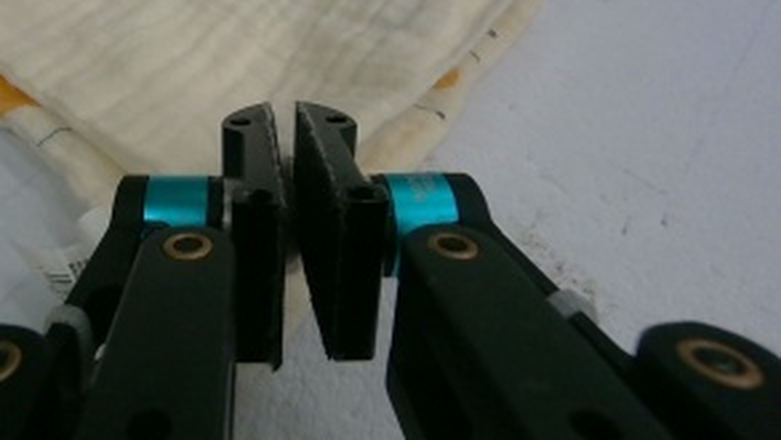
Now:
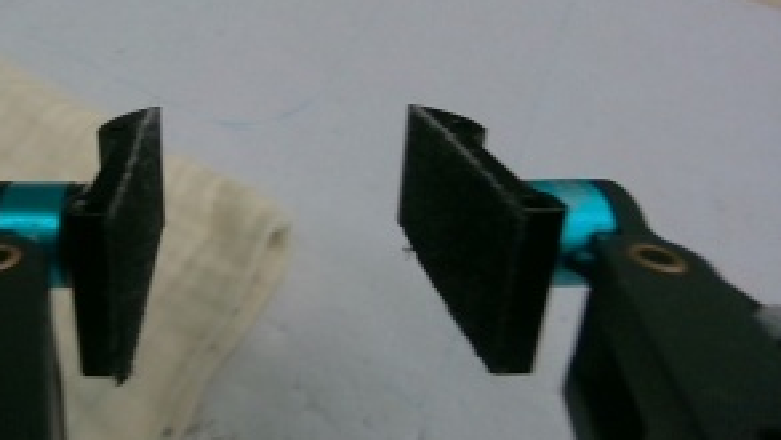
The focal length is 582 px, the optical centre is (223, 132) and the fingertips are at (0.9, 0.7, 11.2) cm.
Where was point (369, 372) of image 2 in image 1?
[606, 156]
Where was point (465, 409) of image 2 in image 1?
[716, 203]
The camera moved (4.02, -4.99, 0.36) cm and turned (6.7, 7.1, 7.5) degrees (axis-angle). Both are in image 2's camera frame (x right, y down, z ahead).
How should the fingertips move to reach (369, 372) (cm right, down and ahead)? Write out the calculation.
Same point in image 1: (606, 156)
Lens distortion: small
Without the rotation = (606, 156) rotated by (-6.7, -7.1, -7.5) degrees = (516, 178)
Parallax in y = 178 - 372 = -194 px
Pixels from centre = 178 - 132 = 46 px
Depth = (focal length · move down - pixels from centre · move ahead) / parallax = (582 · (-4.99) - 46 · 0.36) / (-194) = (-2904.18 - 16.56) / (-194) = -2920.74 / (-194) = 15.1 cm
Right of the camera = (x - centre x) · depth / focal length = (369 - 223) · 15.1 / 582 = 3.8 cm
Down from the camera = (y - centre y) · depth / focal length = (372 - 132) · 15.1 / 582 = 6.2 cm
From the fingertips = (right, down, depth) - fingertips = (3.8, 6.2, 15.1) - (0.9, 0.7, 11.2) = (2.9, 5.5, 3.9) cm
Would the fingertips close on that exact spot? no
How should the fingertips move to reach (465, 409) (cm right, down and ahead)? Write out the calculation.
Same point in image 1: (716, 203)
Lens distortion: small
Without the rotation = (716, 203) rotated by (-6.7, -7.1, -7.5) degrees = (618, 207)
Parallax in y = 207 - 409 = -202 px
Pixels from centre = 207 - 132 = 75 px
Depth = (focal length · move down - pixels from centre · move ahead) / parallax = (582 · (-4.99) - 75 · 0.36) / (-202) = (-2904.18 - 27) / (-202) = -2931.18 / (-202) = 14.5 cm
Right of the camera = (x - centre x) · depth / focal length = (465 - 223) · 14.5 / 582 = 6.0 cm
Down from the camera = (y - centre y) · depth / focal length = (409 - 132) · 14.5 / 582 = 6.9 cm
From the fingertips = (right, down, depth) - fingertips = (6.0, 6.9, 14.5) - (0.9, 0.7, 11.2) = (5.1, 6.2, 3.3) cm
Would the fingertips close on that exact spot? no
